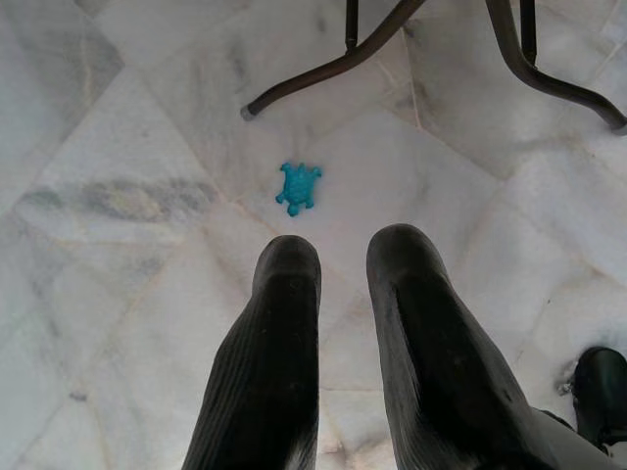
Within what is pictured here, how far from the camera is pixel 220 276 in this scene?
687 millimetres

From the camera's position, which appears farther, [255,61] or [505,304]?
[255,61]

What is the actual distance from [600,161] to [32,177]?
40.48 inches

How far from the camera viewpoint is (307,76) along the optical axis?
62.7 centimetres

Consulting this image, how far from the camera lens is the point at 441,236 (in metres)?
0.665

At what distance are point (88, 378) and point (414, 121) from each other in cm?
71.8

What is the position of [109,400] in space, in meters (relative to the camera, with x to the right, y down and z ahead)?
(-0.349, 0.289, 0.688)

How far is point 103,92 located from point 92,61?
0.266 ft

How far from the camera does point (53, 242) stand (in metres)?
0.748

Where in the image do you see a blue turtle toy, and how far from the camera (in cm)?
[299, 187], 68.7 cm

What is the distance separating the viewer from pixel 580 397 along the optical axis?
597 mm

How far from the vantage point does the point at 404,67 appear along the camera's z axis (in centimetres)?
67.3

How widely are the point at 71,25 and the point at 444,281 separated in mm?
1026

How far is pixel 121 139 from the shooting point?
2.488 feet

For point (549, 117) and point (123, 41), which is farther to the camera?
point (123, 41)

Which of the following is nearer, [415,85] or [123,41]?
[415,85]

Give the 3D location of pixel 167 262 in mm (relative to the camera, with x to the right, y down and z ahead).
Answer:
(-255, 53, 706)

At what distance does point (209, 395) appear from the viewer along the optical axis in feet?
0.236

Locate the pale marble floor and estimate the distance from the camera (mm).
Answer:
(119, 195), 738 mm
